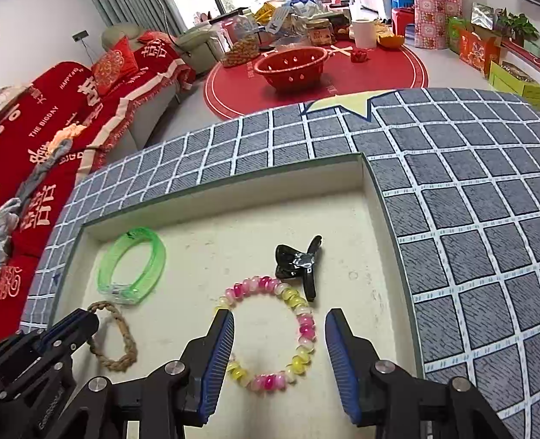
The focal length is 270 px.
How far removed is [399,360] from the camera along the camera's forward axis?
11.8 cm

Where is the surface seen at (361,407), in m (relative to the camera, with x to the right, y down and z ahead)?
(0.026, 0.053, 0.059)

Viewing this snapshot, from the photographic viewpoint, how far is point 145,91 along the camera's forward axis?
1.355 meters

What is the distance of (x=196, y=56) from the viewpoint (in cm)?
192.3

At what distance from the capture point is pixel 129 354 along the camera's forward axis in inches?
6.37

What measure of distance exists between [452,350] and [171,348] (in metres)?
0.182

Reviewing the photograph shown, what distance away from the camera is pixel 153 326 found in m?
0.177

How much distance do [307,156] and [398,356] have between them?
18.5 cm

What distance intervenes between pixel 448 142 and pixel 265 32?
3.326 ft

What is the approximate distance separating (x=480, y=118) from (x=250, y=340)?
0.321 m

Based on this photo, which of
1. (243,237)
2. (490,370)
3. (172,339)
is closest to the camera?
(490,370)

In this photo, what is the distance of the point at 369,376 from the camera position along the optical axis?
0.228 feet

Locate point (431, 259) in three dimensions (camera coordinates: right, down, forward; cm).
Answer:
(10.5, 2.3, 15.0)

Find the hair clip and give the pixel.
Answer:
[301, 264]

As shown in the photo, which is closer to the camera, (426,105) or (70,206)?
(426,105)

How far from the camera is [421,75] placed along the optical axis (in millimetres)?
525

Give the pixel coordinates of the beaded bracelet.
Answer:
[273,331]

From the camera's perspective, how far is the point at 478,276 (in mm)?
131
